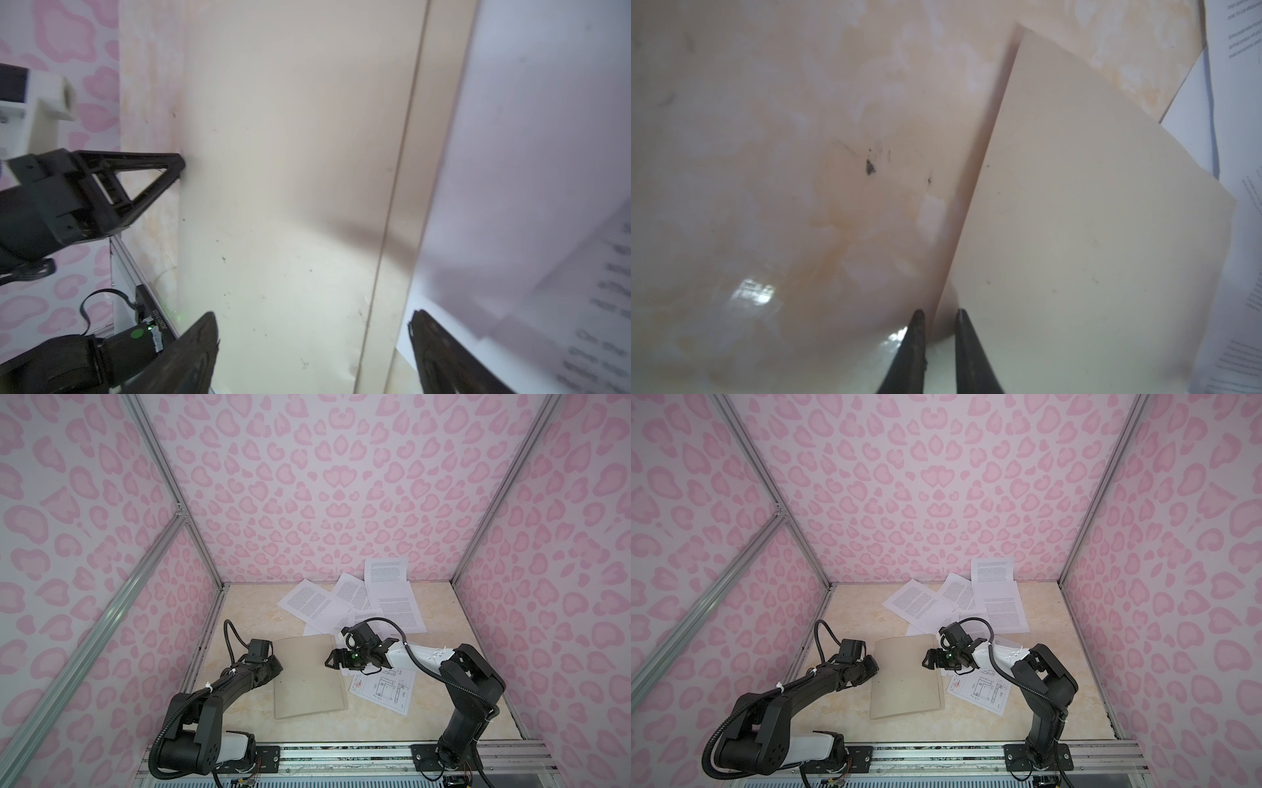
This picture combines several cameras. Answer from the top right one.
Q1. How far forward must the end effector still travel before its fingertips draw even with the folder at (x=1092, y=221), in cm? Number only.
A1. 4.3

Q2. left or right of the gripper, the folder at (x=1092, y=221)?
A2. right

